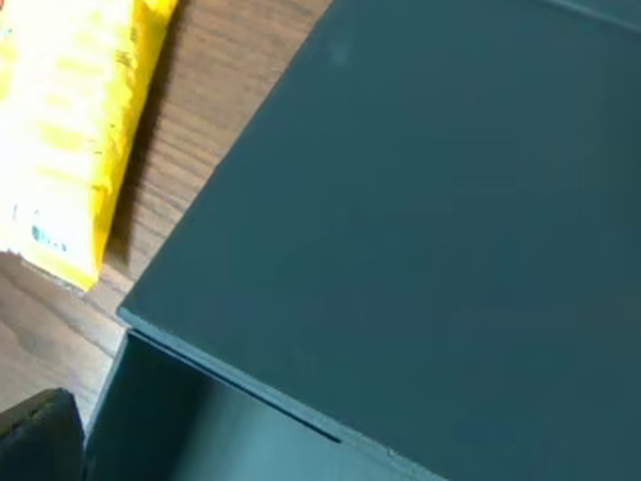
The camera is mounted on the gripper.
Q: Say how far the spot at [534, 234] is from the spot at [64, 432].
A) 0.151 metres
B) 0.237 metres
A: A)
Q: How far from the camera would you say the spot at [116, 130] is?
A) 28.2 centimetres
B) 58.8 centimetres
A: A)
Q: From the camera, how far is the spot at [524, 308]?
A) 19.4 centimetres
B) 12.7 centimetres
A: A)
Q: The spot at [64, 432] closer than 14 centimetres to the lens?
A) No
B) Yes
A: B)
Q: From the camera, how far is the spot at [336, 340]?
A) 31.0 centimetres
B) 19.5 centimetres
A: B)
